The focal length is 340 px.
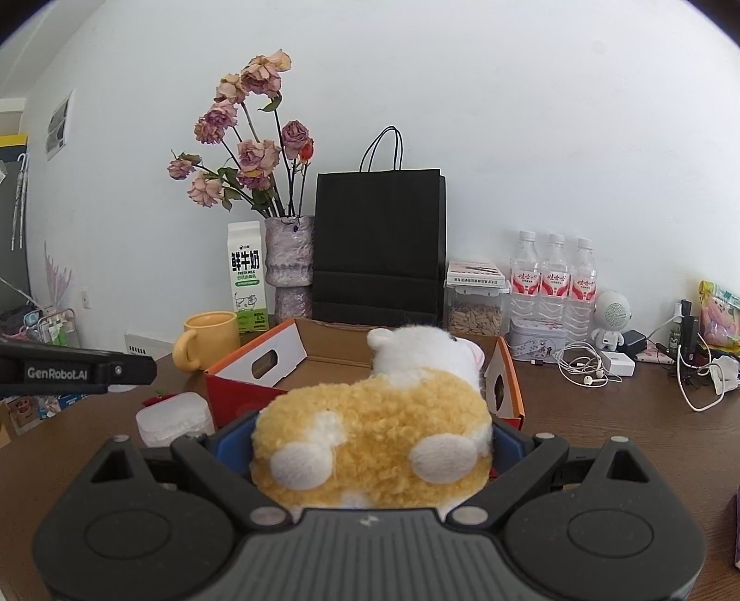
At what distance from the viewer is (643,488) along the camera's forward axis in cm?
5.1

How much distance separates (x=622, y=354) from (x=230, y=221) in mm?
971

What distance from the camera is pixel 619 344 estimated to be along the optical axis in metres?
0.577

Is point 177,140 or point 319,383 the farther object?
point 177,140

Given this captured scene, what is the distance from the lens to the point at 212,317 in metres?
0.570

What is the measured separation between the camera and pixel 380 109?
63.9cm

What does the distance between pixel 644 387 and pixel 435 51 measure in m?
0.788

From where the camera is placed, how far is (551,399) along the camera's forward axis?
435mm

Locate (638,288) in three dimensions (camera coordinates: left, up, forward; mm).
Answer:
(-574, 98, 570)

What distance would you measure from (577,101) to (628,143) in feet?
0.459

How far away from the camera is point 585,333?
60.3 centimetres

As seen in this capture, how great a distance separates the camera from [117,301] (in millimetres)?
1128

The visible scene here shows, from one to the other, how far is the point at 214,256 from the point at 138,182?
0.487 metres

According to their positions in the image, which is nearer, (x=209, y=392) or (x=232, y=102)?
(x=209, y=392)

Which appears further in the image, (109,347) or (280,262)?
(109,347)

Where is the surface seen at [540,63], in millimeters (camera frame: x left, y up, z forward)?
(-362, 577, 493)

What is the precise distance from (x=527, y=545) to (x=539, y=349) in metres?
0.579

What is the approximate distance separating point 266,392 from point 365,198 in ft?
1.424

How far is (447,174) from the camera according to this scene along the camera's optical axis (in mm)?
643

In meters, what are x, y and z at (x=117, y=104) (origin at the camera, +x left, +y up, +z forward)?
(1.035, 0.936, 0.869)

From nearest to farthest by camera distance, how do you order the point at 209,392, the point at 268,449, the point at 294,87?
the point at 268,449, the point at 209,392, the point at 294,87

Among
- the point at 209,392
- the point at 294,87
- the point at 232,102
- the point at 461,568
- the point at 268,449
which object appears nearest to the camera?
the point at 461,568

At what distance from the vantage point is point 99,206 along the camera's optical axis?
1036mm
